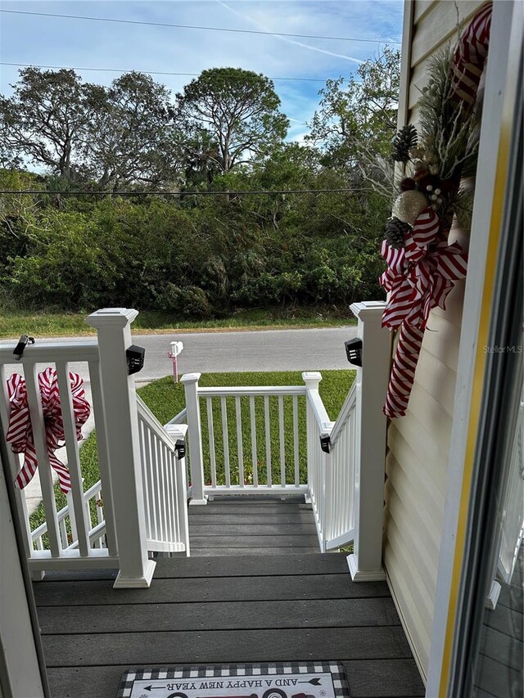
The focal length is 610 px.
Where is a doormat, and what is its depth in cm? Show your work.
Pixel: (238, 681)
Edge pixels: (120, 684), (346, 681)
Size in the image = √((346 - 120)² + (684 - 681)²) = 226 px
Real size ≈ 65.2 cm
Depth = focal length · real size / size in the image = 610 · 65.2 / 226 = 176.0 cm
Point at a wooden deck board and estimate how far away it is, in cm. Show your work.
Pixel: (226, 645)
Edge pixels: (46, 648), (406, 641)
Size in the image = √((406 - 46)² + (648 - 641)²) = 360 px
Real size ≈ 111.7 cm
Depth = focal length · real size / size in the image = 610 · 111.7 / 360 = 189.3 cm
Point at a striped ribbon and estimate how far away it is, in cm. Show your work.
Pixel: (416, 298)
Edge pixels: (391, 416), (432, 211)
Size in the image = √((432 - 391)² + (416 - 211)²) = 209 px
Real size ≈ 53.7 cm
Depth = focal length · real size / size in the image = 610 · 53.7 / 209 = 156.7 cm
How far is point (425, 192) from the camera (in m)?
1.462
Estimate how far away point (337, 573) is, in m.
2.228
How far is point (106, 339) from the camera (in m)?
1.955
